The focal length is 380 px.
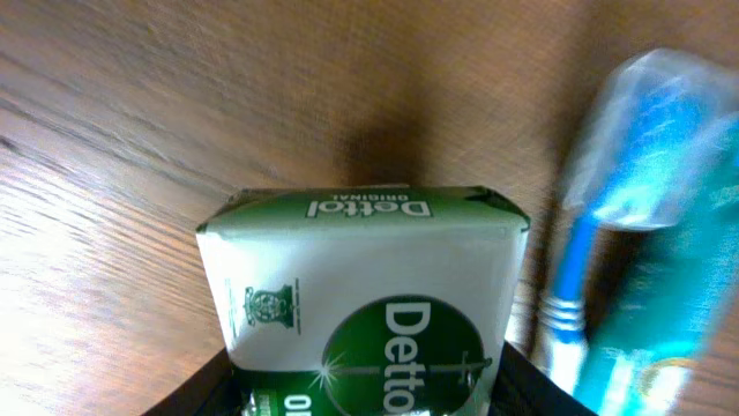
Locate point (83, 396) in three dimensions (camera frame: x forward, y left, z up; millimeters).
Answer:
(127, 99, -65)

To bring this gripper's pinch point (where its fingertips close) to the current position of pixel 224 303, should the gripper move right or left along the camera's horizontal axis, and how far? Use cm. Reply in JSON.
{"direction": "left", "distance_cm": 2.2}

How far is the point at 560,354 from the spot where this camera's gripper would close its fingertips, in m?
0.058

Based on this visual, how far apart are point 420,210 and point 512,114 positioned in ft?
0.168

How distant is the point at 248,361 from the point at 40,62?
0.093m

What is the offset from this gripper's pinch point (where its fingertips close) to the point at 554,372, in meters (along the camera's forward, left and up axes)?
(0.015, -0.055, -0.015)

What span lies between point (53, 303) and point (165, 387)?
4.4cm

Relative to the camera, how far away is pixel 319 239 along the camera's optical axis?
0.183ft

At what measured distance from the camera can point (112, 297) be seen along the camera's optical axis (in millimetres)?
114

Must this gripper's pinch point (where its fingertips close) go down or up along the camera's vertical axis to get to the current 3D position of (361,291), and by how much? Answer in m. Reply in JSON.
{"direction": "up", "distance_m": 0.021}

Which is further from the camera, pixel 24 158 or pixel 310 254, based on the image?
pixel 24 158

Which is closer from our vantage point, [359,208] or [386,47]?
[359,208]

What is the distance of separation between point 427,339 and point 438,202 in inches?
0.89

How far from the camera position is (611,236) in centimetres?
10.5

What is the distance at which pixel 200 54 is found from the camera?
0.093 m

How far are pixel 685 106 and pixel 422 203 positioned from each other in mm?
66

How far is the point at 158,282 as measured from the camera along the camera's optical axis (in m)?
0.113

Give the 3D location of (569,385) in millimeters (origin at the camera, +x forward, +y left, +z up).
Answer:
(110, -59, -52)

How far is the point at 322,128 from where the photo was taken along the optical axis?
0.320 feet

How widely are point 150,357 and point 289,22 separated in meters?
0.112

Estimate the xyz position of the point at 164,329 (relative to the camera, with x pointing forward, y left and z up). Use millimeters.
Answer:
(118, 66, -38)

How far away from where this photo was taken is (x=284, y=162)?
3.97 inches

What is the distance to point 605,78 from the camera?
9.1 centimetres

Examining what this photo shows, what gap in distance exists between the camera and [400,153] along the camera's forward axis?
98 millimetres
